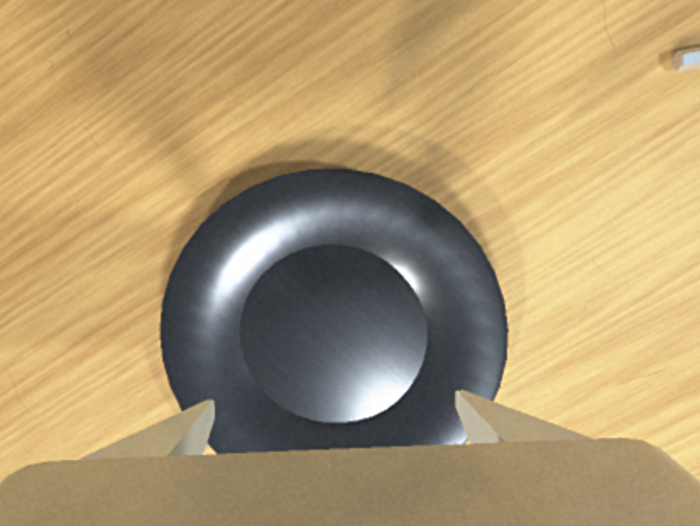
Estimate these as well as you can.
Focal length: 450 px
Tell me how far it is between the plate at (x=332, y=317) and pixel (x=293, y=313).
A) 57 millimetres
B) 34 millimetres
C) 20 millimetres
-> C
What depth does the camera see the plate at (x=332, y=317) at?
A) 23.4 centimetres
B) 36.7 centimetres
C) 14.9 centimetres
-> A
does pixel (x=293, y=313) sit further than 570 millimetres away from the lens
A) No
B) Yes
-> A
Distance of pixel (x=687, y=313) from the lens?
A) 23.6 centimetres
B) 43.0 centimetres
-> A
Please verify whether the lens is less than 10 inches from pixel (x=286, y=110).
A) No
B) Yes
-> B
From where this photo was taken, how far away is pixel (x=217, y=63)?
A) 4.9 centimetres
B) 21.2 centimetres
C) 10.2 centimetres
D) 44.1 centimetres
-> B
